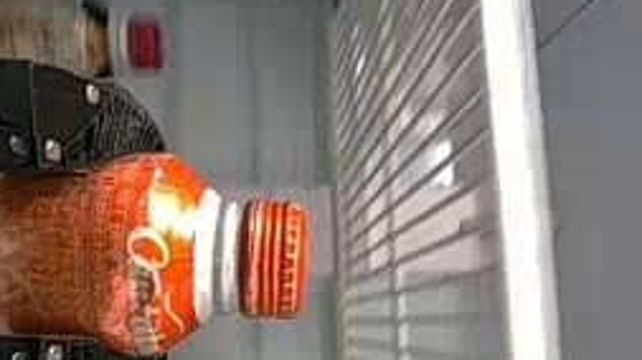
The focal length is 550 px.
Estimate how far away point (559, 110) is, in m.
0.498
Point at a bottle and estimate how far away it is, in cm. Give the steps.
Pixel: (112, 254)
Edge pixels: (92, 173), (92, 335)
Apparent size = 335 - 173 = 162 px
Real size ≈ 4.3 cm
Distance from the camera = focal length · real size / apparent size = 550 · 4.3 / 162 = 14.6 cm
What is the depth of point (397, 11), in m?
0.321
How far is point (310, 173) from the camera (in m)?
0.529
